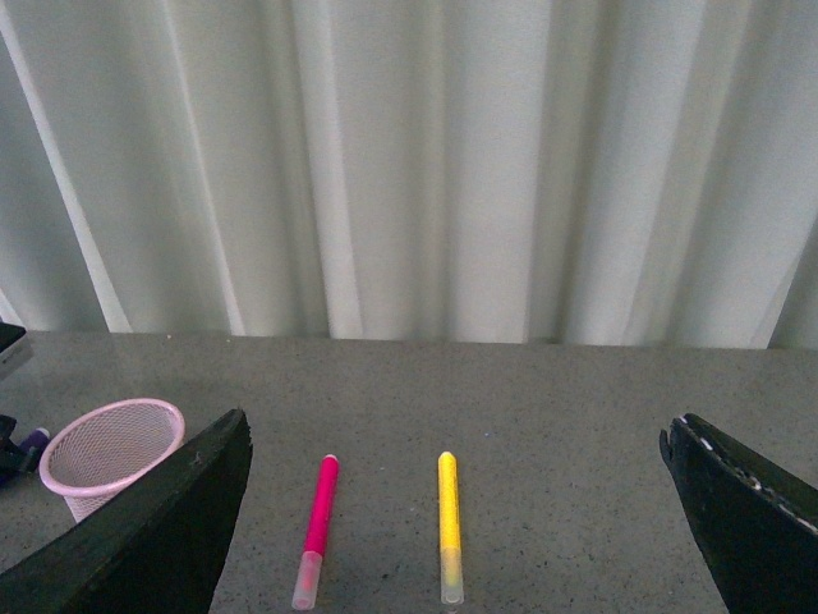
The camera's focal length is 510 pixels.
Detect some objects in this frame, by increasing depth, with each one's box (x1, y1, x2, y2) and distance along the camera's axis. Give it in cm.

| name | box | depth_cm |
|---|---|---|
| yellow marker | [438, 452, 464, 605] | 37.6 |
| pink mesh basket | [40, 399, 184, 522] | 38.2 |
| pink marker | [291, 454, 340, 610] | 38.3 |

